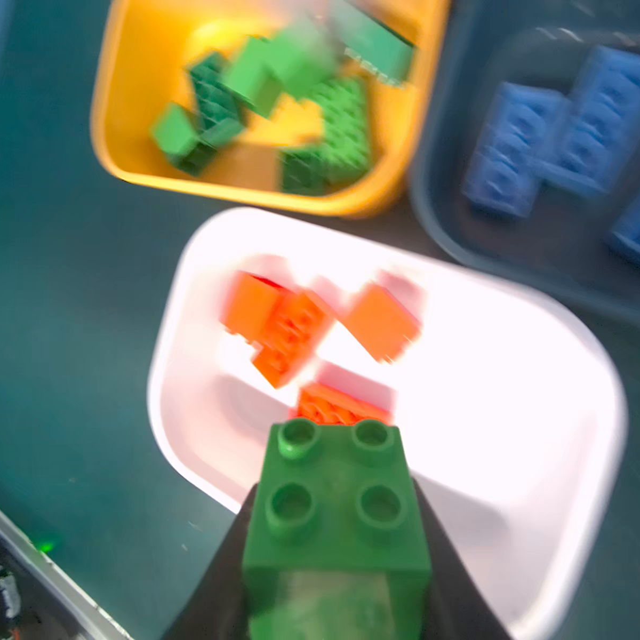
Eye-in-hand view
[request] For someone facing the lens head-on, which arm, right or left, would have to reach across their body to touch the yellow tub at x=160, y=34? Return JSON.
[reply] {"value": "left"}
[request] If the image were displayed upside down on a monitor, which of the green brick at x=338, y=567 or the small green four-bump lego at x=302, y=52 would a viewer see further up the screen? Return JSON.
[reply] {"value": "the green brick"}
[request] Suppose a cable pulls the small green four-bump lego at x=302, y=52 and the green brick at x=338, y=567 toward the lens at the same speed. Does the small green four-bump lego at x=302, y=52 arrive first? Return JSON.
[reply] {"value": "no"}
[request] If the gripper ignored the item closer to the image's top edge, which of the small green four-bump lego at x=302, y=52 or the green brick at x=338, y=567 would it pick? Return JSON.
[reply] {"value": "the green brick"}
